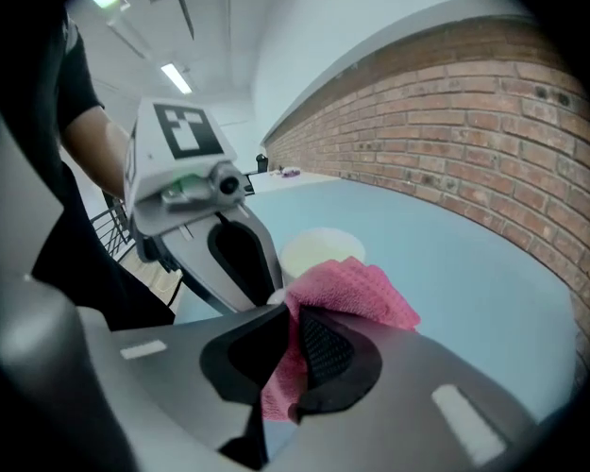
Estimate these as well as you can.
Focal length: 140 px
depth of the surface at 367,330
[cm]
The z-distance from the camera to the surface at 367,330 is 6.4 cm.

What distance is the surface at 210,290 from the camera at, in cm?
The depth of the surface at 210,290 is 8.1 cm.

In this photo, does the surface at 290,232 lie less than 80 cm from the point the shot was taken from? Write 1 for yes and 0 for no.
1

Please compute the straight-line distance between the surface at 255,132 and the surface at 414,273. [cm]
distance from the surface at 255,132 to the surface at 414,273 is roughly 418.3 cm

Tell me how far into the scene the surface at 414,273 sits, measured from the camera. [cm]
The depth of the surface at 414,273 is 19.5 cm.

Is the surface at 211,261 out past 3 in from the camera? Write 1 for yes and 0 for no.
1

